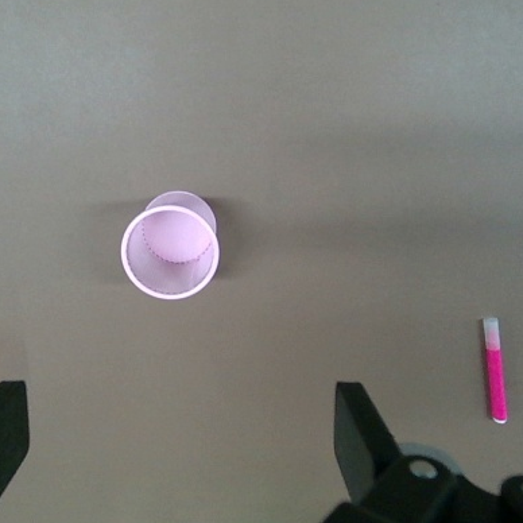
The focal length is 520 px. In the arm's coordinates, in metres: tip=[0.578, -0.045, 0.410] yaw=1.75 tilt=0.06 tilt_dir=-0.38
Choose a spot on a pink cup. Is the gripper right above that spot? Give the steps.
Pink cup: pixel (170, 245)
Going straight down, the gripper lands at: (215, 235)
Gap right in the picture ≈ -0.052 m
Gap up in the picture ≈ -0.026 m
Picture right, in the arm's axes = (cos(yaw), sin(yaw)) = (cos(1.75), sin(1.75)) = (-0.178, 0.984)
Picture up, in the arm's axes = (-sin(yaw), cos(yaw)) = (-0.984, -0.178)
Move = gap right × picture right + gap up × picture up = -0.052 × (-0.178, 0.984) + (-0.026) × (-0.984, -0.178) = (0.035, -0.047) m
Target = tip + move = (0.578, -0.045) + (0.035, -0.047) = (0.613, -0.092) m
Length of the move = √(0.035² + (-0.047)²) = 0.059 m
Lined up (within 0.02 m)? 0.059 ≥ 0.02, so no
